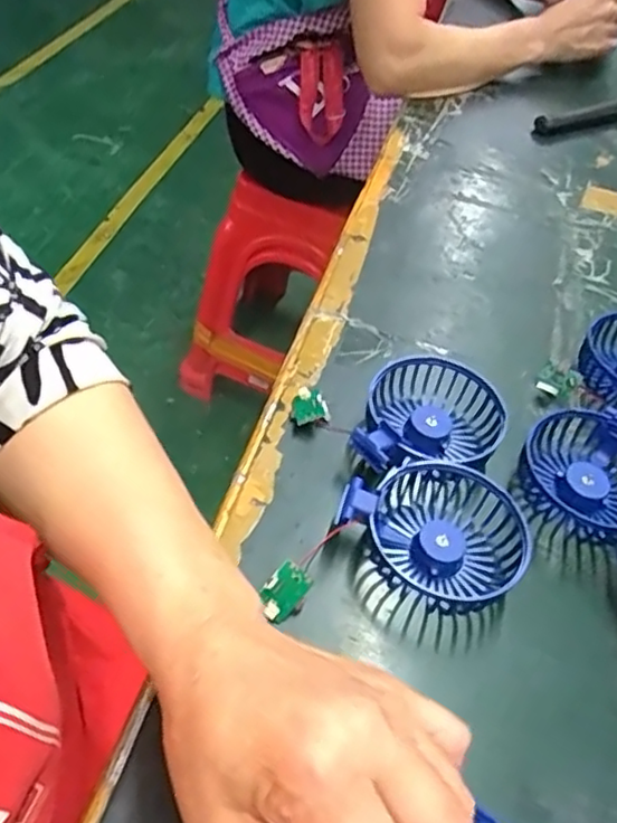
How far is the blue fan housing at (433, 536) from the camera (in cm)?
40.9
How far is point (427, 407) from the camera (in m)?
0.44
